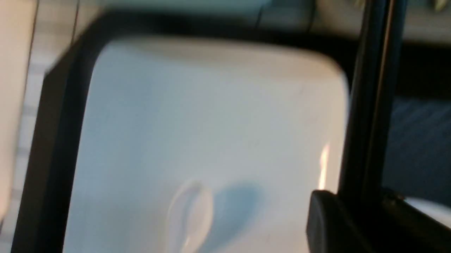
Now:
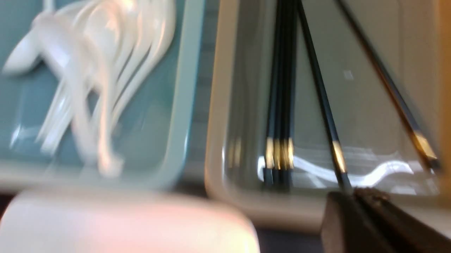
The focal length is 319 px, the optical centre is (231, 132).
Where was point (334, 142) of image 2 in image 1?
out of view
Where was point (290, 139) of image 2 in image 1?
out of view
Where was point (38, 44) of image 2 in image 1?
out of view
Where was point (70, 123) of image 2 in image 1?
out of view
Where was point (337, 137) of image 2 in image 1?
out of view
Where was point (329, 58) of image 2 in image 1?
out of view
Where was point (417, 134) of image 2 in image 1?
out of view
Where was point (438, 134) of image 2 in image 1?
out of view
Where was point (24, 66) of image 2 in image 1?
out of view
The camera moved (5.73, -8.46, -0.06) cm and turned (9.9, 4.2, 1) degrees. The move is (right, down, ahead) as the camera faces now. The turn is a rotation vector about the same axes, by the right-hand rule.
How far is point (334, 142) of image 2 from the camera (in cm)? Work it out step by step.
Same point in image 1: out of view, so can't triangulate
Estimated depth ≈ 28.8 cm
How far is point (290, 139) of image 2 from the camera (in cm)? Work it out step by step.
Same point in image 1: out of view, so can't triangulate
Estimated depth ≈ 29.1 cm
